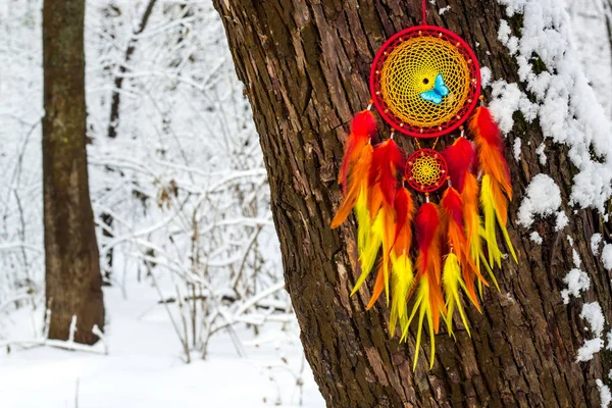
Question: Counting whichever dimension is longest, which is bigger, the orange feather at (459, 240) or the feather tassel at (428, 276)?
Answer: In reality, between the orange feather at (459, 240) and the feather tassel at (428, 276), the bigger object is the feather tassel.

Question: Estimate depth: the large red hoop at (461, 112). A rough figure will do.
Answer: The distance between the lens and the large red hoop at (461, 112) is 5 ft.

Question: Estimate how far from the lens the orange feather at (459, 240) is. A rough figure will do.
Answer: As far as I can tell, the orange feather at (459, 240) is 5 ft from the camera.

